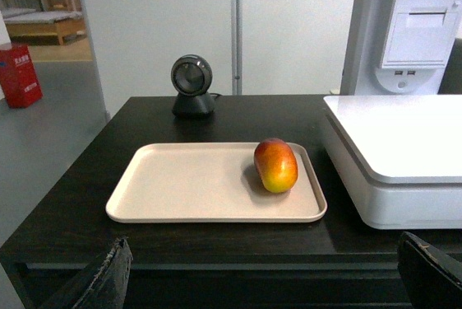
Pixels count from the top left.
[INFO] the beige tray distance from fingertips: 43.7 cm
